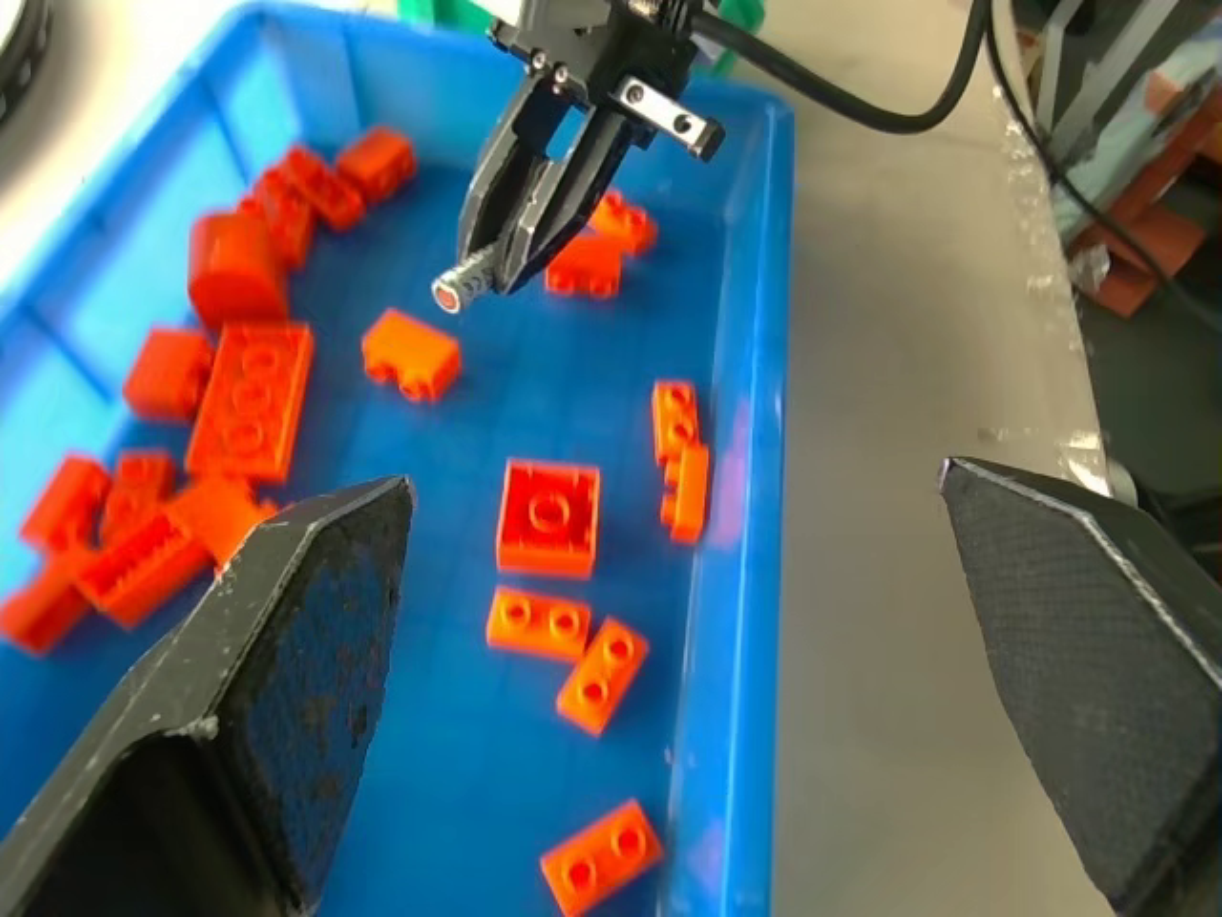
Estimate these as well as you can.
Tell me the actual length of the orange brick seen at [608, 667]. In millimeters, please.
About 30 millimeters
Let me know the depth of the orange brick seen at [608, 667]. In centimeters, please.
About 22 centimeters
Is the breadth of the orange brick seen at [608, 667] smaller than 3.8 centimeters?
Yes
